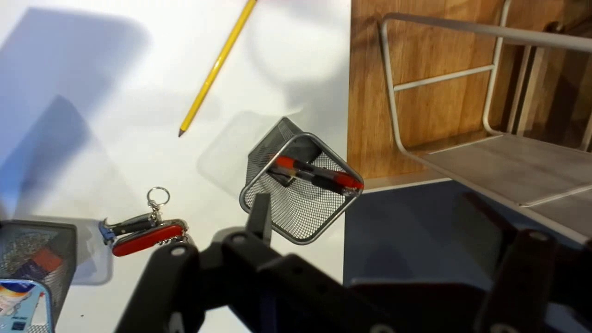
Tell me how far it is between the red-and-black pen seen at 340,176 and pixel 66,79.
11.4 inches
Of pixel 49,27 and pixel 423,225, which is a longer way from the camera?
pixel 423,225
The red-and-black pen seen at 340,176 — depth?
13.3 inches
depth check: pixel 440,201 vs pixel 311,102, which is farther
pixel 440,201
Given pixel 66,79 and pixel 445,208, return the one farther from the camera.
pixel 445,208
How much distance separates the camera from pixel 399,184?
48.9 inches
Distance of pixel 49,27 relative to pixel 399,184?
44.1 inches
